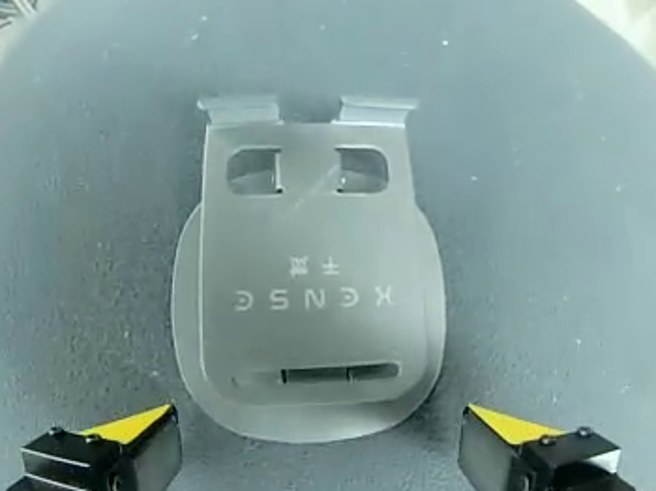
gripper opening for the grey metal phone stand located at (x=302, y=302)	9 centimeters
